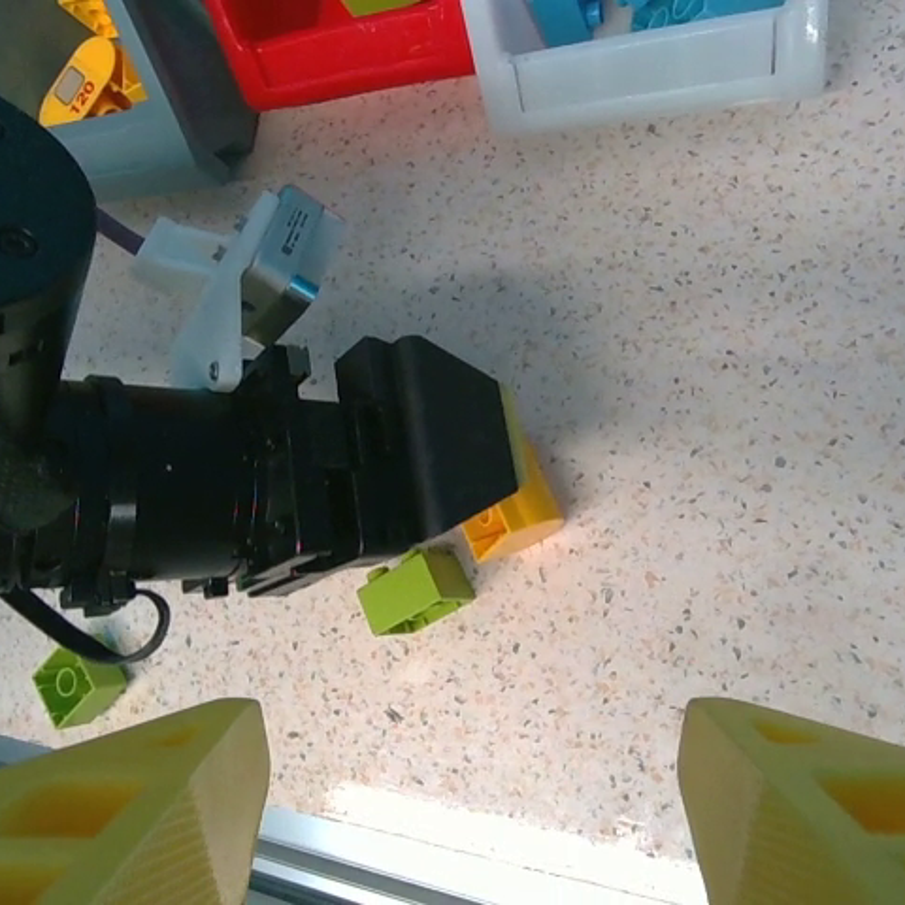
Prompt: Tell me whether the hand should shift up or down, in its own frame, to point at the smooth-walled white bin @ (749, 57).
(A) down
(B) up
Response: B

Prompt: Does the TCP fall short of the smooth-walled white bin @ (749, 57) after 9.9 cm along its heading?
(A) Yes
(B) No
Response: A

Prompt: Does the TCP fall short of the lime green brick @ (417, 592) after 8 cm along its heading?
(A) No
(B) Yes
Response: B

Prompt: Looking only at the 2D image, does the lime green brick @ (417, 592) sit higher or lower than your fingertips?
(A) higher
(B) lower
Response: A

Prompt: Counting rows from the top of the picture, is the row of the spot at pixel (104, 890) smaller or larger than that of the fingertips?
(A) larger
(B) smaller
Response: A

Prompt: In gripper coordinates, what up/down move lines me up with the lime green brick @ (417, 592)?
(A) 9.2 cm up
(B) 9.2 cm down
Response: B

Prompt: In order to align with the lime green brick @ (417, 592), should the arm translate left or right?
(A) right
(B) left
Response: B

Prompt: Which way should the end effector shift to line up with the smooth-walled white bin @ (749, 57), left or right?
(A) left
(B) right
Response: B

